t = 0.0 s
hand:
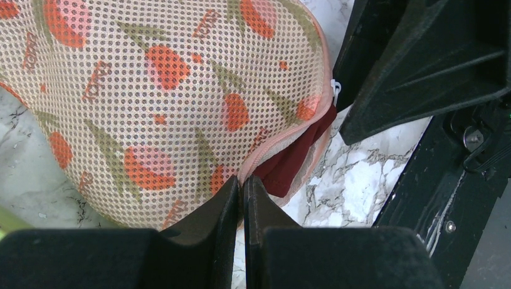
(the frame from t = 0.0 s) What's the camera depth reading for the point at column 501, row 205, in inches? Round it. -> 12 in
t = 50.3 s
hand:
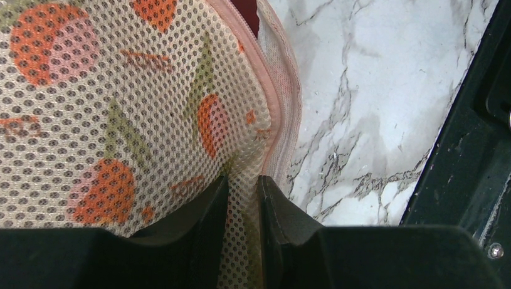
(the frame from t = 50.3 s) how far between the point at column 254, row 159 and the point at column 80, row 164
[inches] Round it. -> 3 in
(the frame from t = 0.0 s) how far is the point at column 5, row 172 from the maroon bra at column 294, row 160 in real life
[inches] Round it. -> 7 in
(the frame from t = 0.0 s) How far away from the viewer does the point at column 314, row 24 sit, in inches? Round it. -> 7 in
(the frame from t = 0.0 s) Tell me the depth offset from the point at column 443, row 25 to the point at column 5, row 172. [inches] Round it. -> 2 in
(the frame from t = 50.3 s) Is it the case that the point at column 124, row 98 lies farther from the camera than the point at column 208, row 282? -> yep
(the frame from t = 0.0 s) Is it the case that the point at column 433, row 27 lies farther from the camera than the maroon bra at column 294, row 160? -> nope
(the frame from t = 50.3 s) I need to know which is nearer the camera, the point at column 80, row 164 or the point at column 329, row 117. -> the point at column 80, row 164
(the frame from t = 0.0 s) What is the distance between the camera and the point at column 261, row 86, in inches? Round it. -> 6 in
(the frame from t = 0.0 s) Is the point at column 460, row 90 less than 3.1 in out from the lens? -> nope
